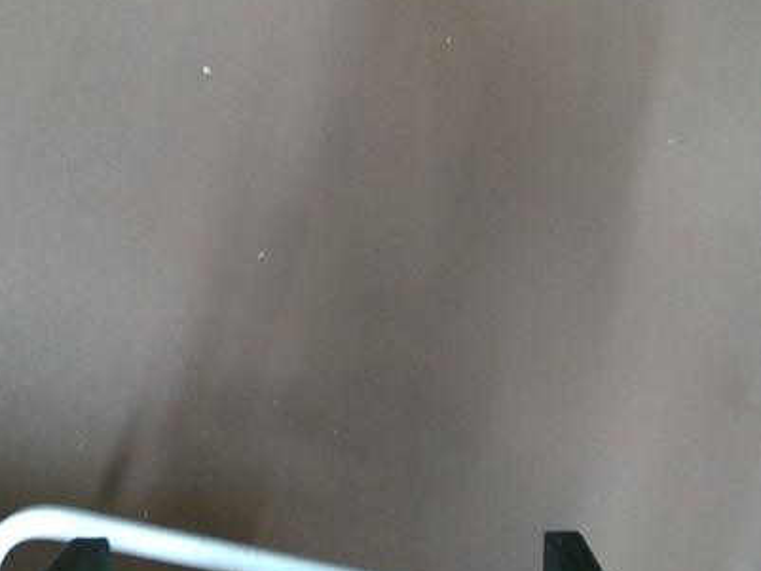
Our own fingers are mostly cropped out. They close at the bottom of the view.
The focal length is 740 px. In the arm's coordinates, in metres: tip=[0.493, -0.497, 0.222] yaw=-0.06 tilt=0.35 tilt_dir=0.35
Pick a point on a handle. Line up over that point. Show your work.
Handle: pixel (37, 524)
Spot straight below the gripper: (210, 429)
Error right in the image ≈ -0.070 m
Error up in the image ≈ -0.008 m
Image right, in the arm's axes = (cos(yaw), sin(yaw)) = (cos(-0.06), sin(-0.06)) = (0.998, -0.060)
Image up, in the arm's axes = (-sin(yaw), cos(yaw)) = (0.060, 0.998)
Move = error right × image right + error up × image up = -0.070 × (0.998, -0.060) + (-0.008) × (0.060, 0.998) = (-0.070, -0.004) m
New position = tip + move = (0.493, -0.497) + (-0.070, -0.004) = (0.423, -0.501) m
Length of the move = √((-0.070)² + (-0.004)²) = 0.070 m
Lined up before the move (within 0.02 m)? 0.070 ≥ 0.02, so no
